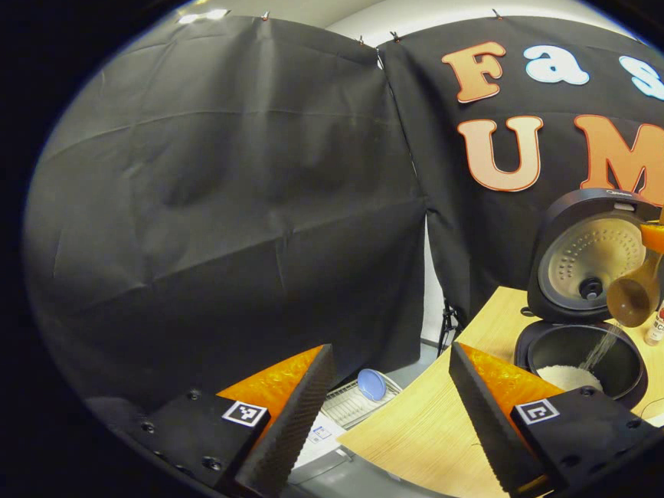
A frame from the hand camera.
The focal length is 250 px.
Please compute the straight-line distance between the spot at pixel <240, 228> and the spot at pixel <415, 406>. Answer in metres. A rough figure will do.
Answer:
My estimate is 0.57 m.
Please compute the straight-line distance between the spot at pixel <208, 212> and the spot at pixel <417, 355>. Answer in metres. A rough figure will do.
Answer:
My estimate is 1.52 m.
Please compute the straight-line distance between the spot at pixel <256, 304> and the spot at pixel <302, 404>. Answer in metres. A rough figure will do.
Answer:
My estimate is 0.55 m.
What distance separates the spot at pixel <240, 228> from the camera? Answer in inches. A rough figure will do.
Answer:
I'd estimate 22 in.
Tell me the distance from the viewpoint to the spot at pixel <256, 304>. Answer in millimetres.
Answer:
I'd estimate 595 mm.
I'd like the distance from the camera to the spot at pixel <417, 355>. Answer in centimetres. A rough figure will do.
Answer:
Roughly 142 cm.
